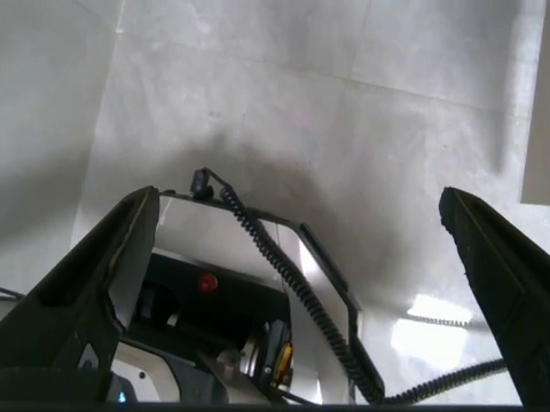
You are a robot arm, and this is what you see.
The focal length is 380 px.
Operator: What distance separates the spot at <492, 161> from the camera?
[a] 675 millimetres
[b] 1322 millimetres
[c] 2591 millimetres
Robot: a
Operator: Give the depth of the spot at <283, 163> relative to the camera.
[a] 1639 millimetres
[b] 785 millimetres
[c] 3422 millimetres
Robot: b
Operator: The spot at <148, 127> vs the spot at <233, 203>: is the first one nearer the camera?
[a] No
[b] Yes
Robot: a
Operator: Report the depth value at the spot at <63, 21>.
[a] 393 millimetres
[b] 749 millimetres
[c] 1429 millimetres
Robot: b
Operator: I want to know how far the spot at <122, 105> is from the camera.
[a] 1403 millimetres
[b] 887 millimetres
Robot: b
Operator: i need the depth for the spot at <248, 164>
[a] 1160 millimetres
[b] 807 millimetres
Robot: b
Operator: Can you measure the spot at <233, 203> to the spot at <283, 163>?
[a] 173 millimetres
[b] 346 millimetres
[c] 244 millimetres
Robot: c
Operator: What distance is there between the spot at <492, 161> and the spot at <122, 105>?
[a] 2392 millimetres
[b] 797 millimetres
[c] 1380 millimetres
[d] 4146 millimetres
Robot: b
